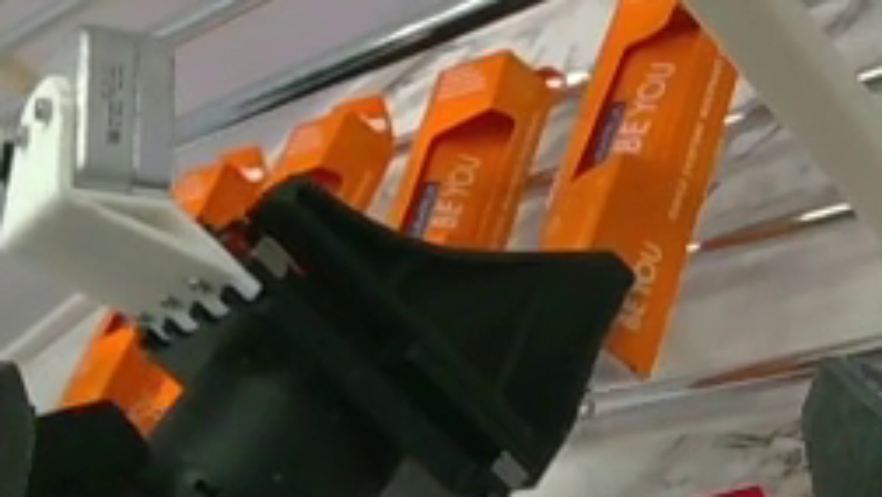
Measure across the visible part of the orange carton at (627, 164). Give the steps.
Actual size ~ 4.6 cm
Edge pixels: (568, 147), (706, 187)
Size in the image = sqrt((706 - 568)**2 + (187 - 147)**2) = 144 px
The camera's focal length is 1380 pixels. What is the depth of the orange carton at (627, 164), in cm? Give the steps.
Distance = focal length * actual size / size in the image = 1380 * 4.6 / 144 = 44.1 cm
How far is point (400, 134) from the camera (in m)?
0.705
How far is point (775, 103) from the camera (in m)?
0.319
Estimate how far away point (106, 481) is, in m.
0.305
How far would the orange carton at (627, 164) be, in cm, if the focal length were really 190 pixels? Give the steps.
Distance = focal length * actual size / size in the image = 190 * 4.6 / 144 = 6.1 cm
